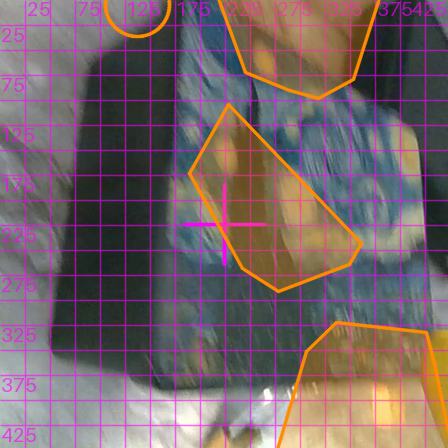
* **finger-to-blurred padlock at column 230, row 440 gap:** 0.203 m
